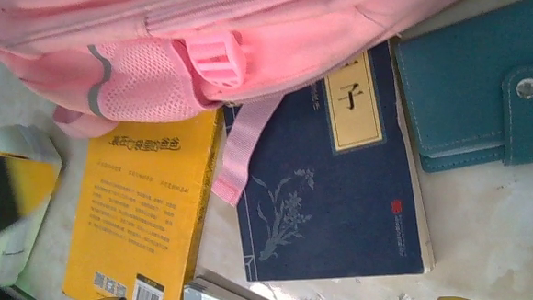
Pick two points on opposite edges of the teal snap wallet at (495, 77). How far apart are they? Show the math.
True span ≈ 8.1 cm
Edge pixels: (483, 15), (513, 164)
Span in pixels = √((513 - 483)² + (164 - 15)²) = 152 px
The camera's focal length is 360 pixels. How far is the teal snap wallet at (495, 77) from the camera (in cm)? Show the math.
Depth = focal length · true span / span in pixels = 360 · 8.1 / 152 = 19.2 cm
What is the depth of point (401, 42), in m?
0.21
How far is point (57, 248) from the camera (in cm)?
39.6
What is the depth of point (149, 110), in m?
0.24
